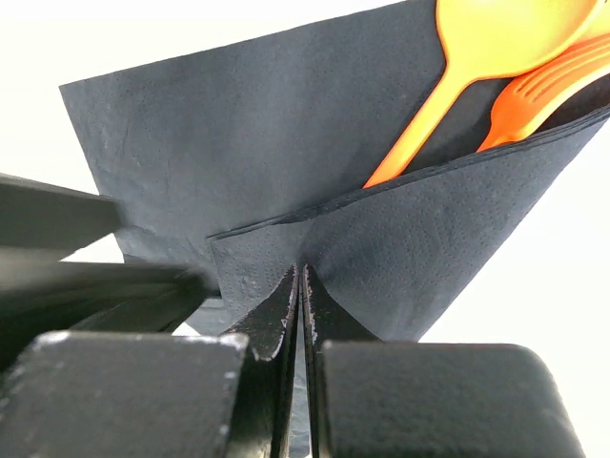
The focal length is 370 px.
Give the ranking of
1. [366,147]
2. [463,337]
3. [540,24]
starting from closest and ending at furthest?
[540,24] → [366,147] → [463,337]

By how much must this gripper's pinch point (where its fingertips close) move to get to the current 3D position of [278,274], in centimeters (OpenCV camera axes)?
(-0.9, 0.1, 0.4)

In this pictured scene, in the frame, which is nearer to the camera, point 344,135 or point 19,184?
point 19,184

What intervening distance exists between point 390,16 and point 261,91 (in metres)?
0.049

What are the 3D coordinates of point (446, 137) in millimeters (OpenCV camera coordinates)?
(46, -30, 122)

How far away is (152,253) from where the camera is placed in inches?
6.65

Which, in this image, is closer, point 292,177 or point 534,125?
point 534,125

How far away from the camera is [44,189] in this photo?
0.109m

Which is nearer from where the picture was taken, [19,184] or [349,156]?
[19,184]

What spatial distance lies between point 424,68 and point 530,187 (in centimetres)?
4.9

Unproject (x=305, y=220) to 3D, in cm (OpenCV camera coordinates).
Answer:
(0.0, -0.3, 13.9)

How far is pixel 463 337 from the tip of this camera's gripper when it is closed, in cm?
7.3

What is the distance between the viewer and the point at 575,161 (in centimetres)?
12.3

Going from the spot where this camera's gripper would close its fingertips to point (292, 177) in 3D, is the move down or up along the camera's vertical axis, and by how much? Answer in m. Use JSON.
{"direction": "up", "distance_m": 0.037}

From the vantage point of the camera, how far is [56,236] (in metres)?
0.116

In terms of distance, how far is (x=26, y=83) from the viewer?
5.95 inches

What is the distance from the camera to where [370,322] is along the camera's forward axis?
0.469 feet

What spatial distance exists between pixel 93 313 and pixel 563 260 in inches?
5.93

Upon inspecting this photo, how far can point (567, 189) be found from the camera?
0.126 meters

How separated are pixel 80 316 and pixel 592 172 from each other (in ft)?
0.508

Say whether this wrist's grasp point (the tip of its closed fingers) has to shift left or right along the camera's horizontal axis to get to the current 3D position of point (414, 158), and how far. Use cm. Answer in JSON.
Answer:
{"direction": "right", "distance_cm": 3.9}

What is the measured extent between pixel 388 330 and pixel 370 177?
58 mm

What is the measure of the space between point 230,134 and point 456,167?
0.268 ft

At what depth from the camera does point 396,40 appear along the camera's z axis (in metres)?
0.117

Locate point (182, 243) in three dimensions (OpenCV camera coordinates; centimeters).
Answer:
(-5.5, 0.7, 16.4)

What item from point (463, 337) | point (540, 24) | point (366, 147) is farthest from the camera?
point (463, 337)

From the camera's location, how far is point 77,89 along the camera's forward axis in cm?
14.8
